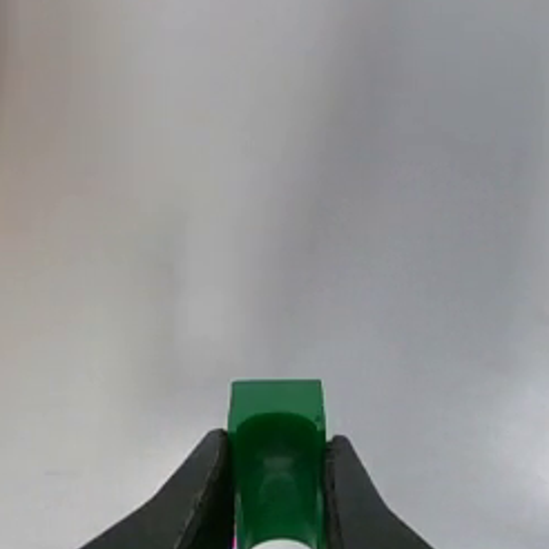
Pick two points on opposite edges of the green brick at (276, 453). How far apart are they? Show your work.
Physical size ~ 2.6 cm
Edge pixels: (276, 380), (276, 538)
Apparent size = 538 - 380 = 158 px
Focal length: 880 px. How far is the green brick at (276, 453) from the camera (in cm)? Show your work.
Distance = focal length * physical size / apparent size = 880 * 2.6 / 158 = 14.5 cm
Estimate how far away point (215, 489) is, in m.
0.12
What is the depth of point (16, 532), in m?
0.32
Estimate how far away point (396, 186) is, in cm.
30.2
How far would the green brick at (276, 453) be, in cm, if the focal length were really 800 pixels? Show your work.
Distance = focal length * physical size / apparent size = 800 * 2.6 / 158 = 13.2 cm
